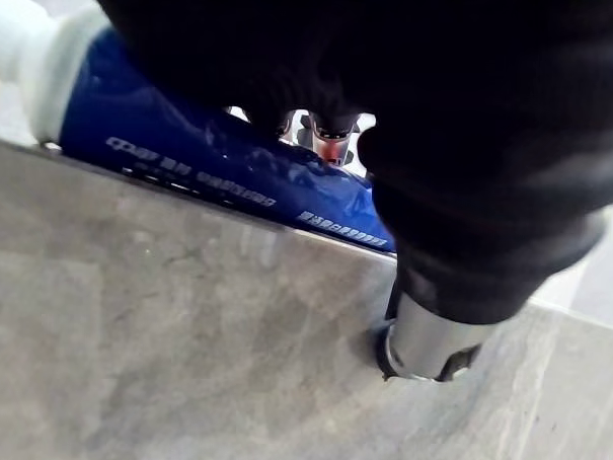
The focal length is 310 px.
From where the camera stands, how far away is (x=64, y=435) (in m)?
0.098

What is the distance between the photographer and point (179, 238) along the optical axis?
95 mm

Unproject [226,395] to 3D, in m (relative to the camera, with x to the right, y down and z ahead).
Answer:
(-0.024, 0.050, 0.089)

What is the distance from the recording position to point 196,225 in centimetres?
9.4

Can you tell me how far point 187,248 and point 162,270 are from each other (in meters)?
0.010

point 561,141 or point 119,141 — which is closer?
point 561,141

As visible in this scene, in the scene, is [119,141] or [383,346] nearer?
[119,141]

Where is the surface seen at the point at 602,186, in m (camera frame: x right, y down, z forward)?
(0.047, -0.007, 0.047)

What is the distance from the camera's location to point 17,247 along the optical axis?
0.074 meters

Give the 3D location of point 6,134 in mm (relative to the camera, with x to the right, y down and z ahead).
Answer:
(-71, -23, 73)

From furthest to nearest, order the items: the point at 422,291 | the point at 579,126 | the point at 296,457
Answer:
1. the point at 296,457
2. the point at 422,291
3. the point at 579,126

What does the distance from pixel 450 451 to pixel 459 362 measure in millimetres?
66

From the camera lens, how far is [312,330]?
0.324 ft

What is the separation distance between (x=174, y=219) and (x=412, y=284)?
7.0 centimetres

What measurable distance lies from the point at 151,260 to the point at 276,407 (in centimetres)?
6.1

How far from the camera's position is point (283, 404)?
96mm

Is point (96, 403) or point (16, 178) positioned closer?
point (16, 178)

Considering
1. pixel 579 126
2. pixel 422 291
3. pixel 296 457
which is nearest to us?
pixel 579 126

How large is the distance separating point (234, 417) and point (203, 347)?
1.02 inches

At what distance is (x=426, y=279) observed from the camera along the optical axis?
0.066 m

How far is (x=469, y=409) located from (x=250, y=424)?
8.8 cm

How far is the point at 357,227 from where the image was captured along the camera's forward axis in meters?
0.111

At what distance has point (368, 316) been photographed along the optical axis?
0.347 ft
